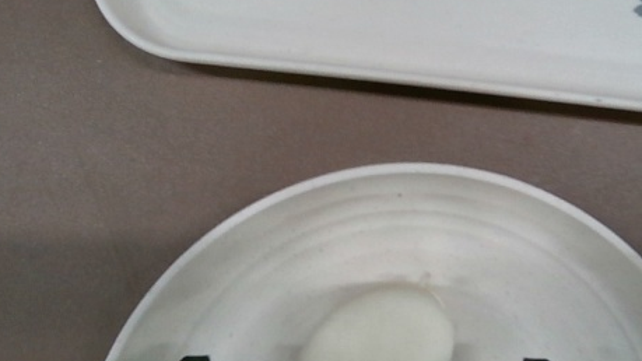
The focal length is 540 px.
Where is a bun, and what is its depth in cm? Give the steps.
Position in the image: (371, 353)
Edges: (298, 356), (452, 356)
Size in the image = 452 - 298 = 154 px
Actual size ~ 5.0 cm
Distance = focal length * actual size / size in the image = 540 * 5.0 / 154 = 17.5 cm
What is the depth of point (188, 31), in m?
0.182
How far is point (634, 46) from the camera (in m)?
0.188
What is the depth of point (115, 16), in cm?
17.5
